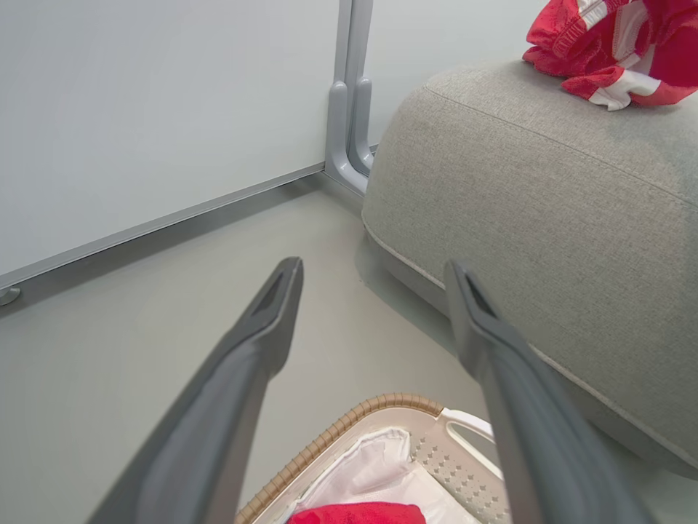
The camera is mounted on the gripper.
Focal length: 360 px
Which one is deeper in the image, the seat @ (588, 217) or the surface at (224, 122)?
The surface at (224, 122).

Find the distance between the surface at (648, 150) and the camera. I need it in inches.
Approximately 11.5 in.

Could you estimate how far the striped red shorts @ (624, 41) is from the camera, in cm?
Approximately 30.8 cm.

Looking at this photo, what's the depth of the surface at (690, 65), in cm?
Approximately 29.7 cm.

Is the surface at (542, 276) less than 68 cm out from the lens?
Yes.

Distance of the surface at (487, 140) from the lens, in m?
Approximately 0.345 m.

